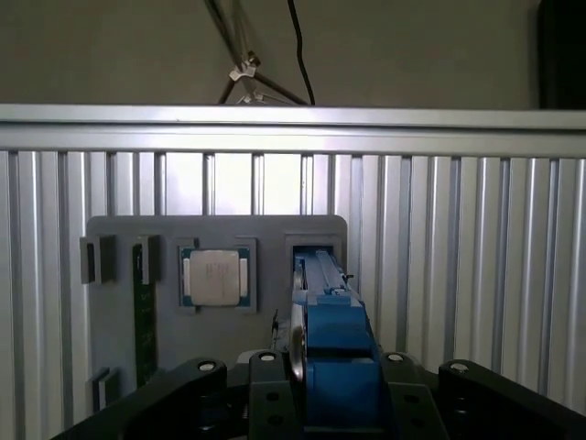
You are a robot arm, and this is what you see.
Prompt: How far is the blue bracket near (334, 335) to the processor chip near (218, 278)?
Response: ~17.0 cm

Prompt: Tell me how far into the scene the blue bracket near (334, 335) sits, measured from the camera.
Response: ~11.7 cm

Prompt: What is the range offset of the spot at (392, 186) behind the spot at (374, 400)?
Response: ~18.5 cm

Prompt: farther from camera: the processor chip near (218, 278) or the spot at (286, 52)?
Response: The spot at (286, 52)

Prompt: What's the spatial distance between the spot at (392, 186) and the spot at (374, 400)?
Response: ~21.0 cm

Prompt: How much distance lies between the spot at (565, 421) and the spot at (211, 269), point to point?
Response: ~22.6 cm

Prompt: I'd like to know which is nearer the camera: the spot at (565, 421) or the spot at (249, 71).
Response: The spot at (565, 421)

